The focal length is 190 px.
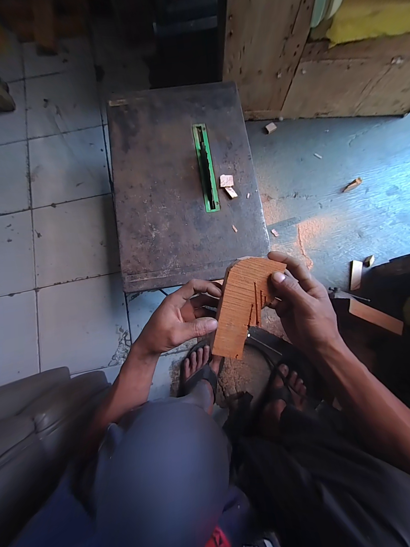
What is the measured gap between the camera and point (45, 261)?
66.7 cm

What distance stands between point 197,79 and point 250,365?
106.1cm

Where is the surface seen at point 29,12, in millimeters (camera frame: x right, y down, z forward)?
(-686, -1022, 751)

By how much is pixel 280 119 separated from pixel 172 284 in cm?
76.9

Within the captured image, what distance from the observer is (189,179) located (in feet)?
1.468

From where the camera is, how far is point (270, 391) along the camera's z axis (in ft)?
1.864

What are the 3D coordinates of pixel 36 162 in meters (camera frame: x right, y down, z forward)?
(-0.638, -0.422, 0.725)

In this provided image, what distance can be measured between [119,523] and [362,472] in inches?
10.64

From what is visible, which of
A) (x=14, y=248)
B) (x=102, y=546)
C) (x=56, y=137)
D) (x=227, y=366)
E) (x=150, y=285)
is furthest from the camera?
(x=56, y=137)

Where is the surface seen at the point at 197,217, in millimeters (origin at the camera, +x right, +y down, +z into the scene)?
(-18, -125, 432)

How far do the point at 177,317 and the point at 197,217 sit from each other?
0.799 ft

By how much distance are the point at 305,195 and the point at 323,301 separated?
0.568 meters

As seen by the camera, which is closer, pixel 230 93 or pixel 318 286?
pixel 318 286

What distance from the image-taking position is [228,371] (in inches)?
23.67

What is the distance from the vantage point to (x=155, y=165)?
45.3 centimetres

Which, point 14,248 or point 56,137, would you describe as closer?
point 14,248

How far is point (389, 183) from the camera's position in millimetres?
677

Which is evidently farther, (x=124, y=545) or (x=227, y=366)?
(x=227, y=366)

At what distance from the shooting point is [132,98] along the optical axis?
0.480 meters

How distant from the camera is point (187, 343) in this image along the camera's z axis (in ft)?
1.994

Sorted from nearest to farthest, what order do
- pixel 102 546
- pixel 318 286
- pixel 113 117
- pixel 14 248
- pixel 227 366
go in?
pixel 102 546 → pixel 318 286 → pixel 113 117 → pixel 227 366 → pixel 14 248

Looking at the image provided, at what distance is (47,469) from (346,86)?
3.916 ft

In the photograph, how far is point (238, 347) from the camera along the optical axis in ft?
0.958
